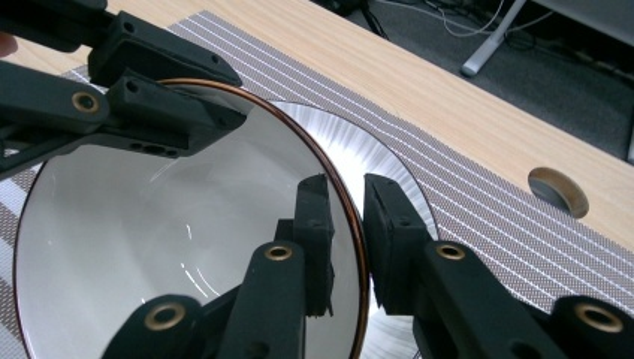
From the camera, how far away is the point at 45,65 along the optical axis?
0.814 feet

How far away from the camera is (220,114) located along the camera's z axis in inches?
3.56

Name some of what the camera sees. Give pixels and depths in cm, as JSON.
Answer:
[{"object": "plate", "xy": [374, 153], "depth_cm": 21.5}]

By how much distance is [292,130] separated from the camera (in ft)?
0.30

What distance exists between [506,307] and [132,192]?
0.410 feet

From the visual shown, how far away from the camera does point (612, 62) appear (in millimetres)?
1671

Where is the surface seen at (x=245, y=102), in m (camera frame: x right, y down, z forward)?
(-0.020, -0.022, 0.091)

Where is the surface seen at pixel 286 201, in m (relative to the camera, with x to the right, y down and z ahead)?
(-0.012, 0.009, 0.128)

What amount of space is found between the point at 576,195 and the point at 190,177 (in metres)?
0.30

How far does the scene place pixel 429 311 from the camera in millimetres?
61

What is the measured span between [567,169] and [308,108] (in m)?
0.23

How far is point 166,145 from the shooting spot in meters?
0.09

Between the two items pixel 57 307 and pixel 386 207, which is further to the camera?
pixel 57 307

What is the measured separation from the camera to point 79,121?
0.07 metres

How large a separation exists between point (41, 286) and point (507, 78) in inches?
71.46

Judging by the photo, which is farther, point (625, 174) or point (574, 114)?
point (574, 114)

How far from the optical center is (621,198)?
0.27m

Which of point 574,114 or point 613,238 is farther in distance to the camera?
point 574,114
